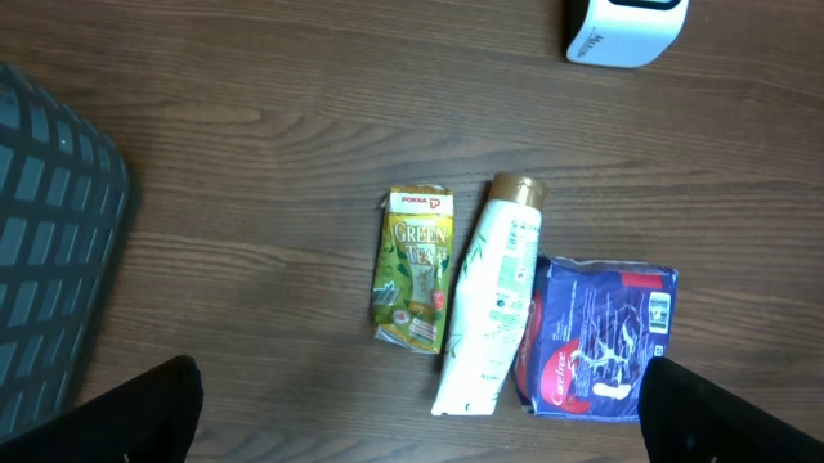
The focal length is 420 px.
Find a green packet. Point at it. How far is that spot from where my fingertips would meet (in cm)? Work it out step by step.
Where the fingertips would meet: at (409, 380), depth ≈ 9.5 cm
Green packet: at (413, 270), depth ≈ 34.0 cm
Ahead = object depth - fingertip depth = 34.0 - 9.5 = 24.5 cm
Right of the fingertips ≈ 0.1 cm
Down from the fingertips ≈ -0.3 cm
Distance = √(ahead² + right² + down²) = √(24.5² + 0.1² + (-0.3)²) = 24.5 cm
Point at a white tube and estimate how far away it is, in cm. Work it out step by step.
Position in the image: (493, 291)
Opposite edges: (469, 415), (516, 176)
Apparent size = √((516 - 469)² + (415 - 176)²) = 244 px
Physical size ≈ 20.8 cm
Depth = focal length · physical size / apparent size = 420 · 20.8 / 244 = 35.8 cm
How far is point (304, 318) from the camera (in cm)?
37.2
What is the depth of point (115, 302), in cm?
35.9
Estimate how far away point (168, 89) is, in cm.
37.9
